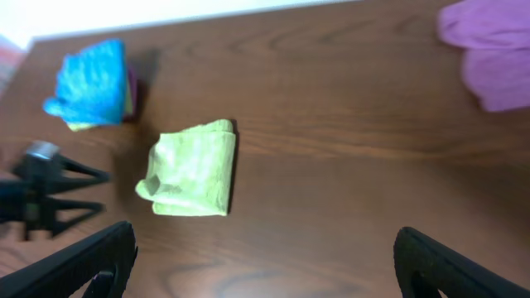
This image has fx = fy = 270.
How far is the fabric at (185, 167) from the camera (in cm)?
48.2
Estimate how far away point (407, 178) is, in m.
0.38
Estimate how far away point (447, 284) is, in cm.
6.9
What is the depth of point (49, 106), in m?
0.54
